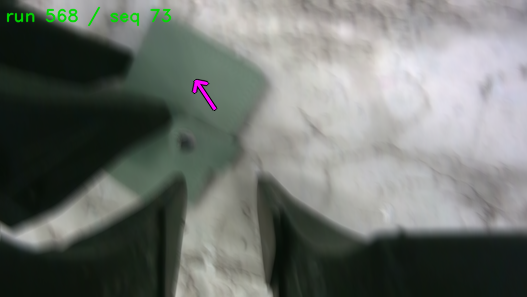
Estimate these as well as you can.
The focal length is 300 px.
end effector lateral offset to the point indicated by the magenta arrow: 1.5 cm left
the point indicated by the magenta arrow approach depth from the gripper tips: 5.8 cm
